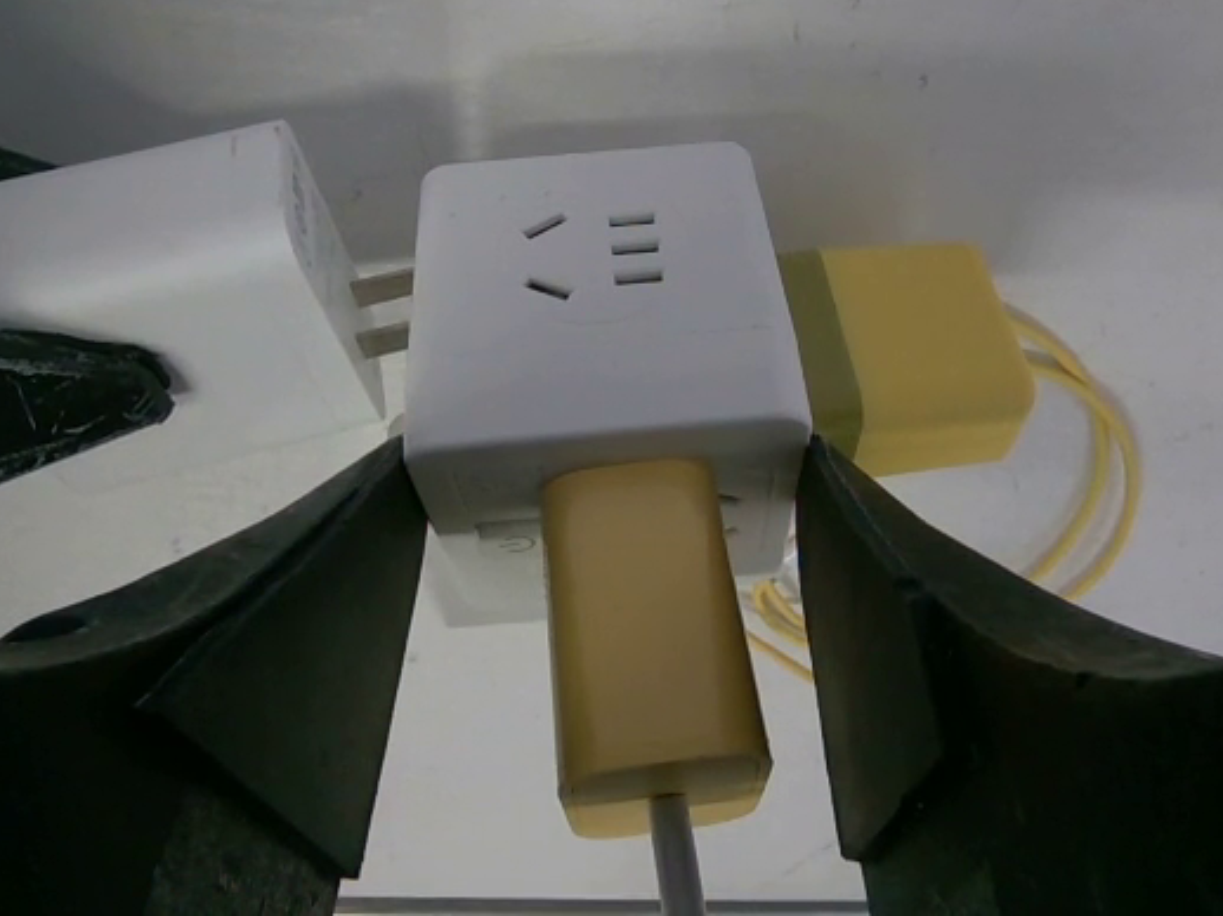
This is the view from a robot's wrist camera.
If every pixel's x is replaced by the image width minus x, which side of the white socket block at <194, 253> does the white socket adapter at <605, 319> land on, right or left?

left

Trimming the image upward from its lower edge, which of the white socket block at <194, 253> or the yellow boxy plastic plug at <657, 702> is the last to be trimmed off?

the white socket block

As the camera sees it, on which side, left or right, is the yellow boxy plastic plug free to be touched without a sideways swipe also catching the white socket block at <194, 253>?

right

